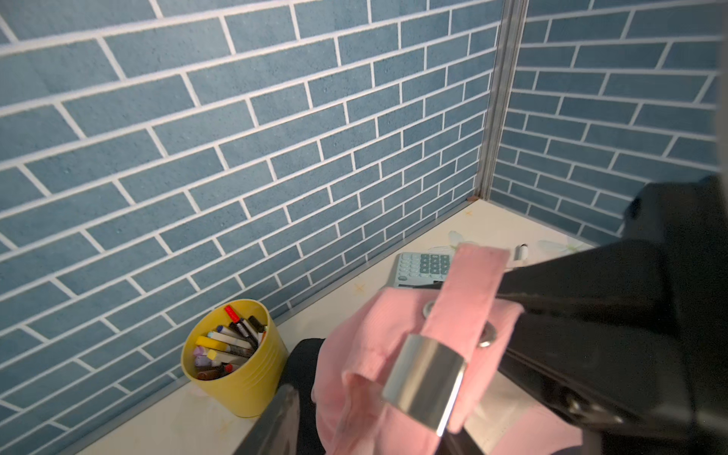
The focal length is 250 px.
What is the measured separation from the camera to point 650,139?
1.546 feet

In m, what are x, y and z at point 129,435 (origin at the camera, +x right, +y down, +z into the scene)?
(-0.381, 0.301, 0.427)

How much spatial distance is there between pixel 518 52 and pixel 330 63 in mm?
470

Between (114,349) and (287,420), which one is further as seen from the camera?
(114,349)

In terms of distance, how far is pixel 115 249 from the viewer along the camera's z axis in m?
0.331

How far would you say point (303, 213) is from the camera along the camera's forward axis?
19.13 inches

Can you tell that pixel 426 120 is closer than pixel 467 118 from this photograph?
Yes

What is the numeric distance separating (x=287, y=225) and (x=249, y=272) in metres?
0.105

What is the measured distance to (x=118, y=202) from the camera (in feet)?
1.024

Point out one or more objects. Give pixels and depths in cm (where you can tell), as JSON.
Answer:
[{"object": "strap", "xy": [468, 283]}, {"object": "metal buckle", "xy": [422, 378]}, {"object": "calculator", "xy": [417, 268], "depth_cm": 56.0}]

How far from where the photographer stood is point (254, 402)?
0.353 metres

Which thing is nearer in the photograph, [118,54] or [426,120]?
[118,54]

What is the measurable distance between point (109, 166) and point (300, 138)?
24.3 centimetres

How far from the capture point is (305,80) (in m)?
0.389

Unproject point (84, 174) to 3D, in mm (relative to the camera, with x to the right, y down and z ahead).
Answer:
(-303, -74, 284)

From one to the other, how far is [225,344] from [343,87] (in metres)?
0.427

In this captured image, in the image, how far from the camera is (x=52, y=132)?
25.7cm

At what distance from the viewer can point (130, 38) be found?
0.866 feet
